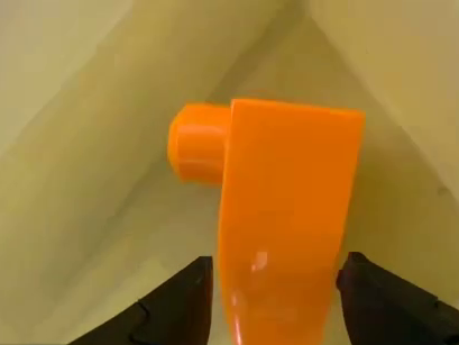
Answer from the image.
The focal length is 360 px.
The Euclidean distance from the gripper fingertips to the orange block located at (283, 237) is 1.3 centimeters.
